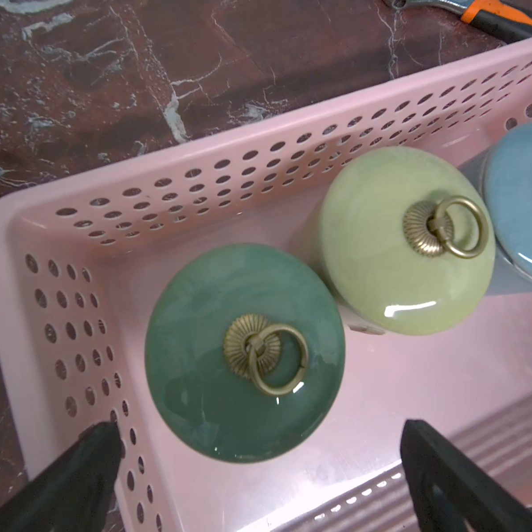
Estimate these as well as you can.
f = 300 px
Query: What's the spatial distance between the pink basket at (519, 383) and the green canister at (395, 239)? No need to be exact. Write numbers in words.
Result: nineteen centimetres
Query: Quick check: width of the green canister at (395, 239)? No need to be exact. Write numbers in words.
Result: eight centimetres
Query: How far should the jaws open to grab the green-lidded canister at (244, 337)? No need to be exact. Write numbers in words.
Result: eight centimetres
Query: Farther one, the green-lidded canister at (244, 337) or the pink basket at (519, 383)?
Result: the pink basket
